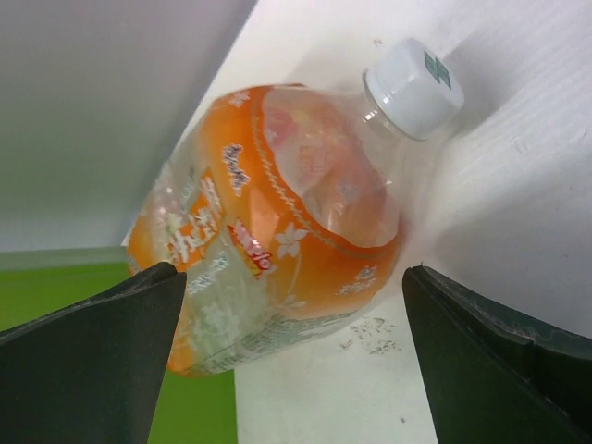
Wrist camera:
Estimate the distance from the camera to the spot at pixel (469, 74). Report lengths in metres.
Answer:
0.143
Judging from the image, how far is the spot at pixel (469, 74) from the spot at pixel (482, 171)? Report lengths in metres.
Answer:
0.035
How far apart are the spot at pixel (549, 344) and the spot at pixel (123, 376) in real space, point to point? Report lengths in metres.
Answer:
0.095
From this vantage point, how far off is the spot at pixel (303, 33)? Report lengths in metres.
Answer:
0.211
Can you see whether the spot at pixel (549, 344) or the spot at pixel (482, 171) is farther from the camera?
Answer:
spot at pixel (482, 171)
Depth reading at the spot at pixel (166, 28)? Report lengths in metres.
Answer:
0.259
